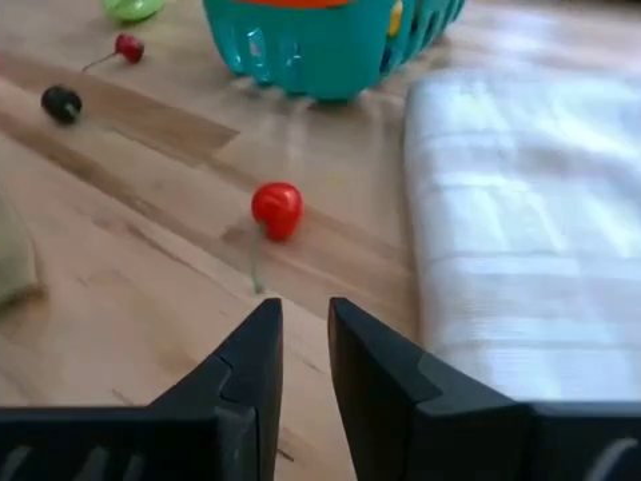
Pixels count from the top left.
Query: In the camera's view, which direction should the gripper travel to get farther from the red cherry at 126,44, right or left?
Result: right
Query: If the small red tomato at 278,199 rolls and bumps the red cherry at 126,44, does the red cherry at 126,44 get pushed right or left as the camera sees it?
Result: left
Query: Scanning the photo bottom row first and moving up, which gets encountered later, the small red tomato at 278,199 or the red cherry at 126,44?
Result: the red cherry
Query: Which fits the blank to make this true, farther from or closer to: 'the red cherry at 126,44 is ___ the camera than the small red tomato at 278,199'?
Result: farther from
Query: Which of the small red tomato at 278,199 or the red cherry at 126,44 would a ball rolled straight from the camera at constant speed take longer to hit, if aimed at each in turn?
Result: the red cherry
